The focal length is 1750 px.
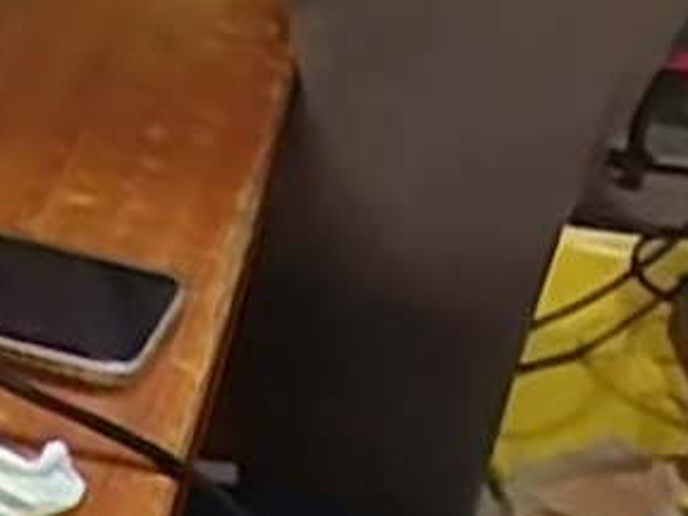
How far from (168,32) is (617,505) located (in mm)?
343

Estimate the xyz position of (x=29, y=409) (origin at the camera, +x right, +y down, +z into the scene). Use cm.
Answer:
(-10.8, 5.3, 59.8)

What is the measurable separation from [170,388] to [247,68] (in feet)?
0.917

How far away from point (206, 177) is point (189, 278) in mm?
88

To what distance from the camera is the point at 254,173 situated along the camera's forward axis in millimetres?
802

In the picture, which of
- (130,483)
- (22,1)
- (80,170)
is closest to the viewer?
(130,483)

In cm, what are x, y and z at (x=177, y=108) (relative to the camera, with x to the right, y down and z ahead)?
(-7.9, -7.1, 83.0)

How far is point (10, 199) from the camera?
733 millimetres

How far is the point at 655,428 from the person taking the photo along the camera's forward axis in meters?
1.241

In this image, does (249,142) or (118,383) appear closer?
(118,383)

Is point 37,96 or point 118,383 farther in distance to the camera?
point 37,96

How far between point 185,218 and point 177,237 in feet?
0.067

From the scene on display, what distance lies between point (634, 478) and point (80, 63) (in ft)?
1.187

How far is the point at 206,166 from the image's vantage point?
79.6 cm

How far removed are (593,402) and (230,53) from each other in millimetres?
465

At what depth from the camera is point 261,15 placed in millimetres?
943

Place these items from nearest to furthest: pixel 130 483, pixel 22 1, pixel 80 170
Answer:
pixel 130 483, pixel 80 170, pixel 22 1

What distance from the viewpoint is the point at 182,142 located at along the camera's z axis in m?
0.812

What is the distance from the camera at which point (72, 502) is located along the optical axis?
55.6cm

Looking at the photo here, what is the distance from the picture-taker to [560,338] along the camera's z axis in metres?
1.230

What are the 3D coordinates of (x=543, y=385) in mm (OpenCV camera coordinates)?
(138, 89, 1235)

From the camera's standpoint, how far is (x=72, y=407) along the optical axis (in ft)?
1.986

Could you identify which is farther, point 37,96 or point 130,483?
point 37,96
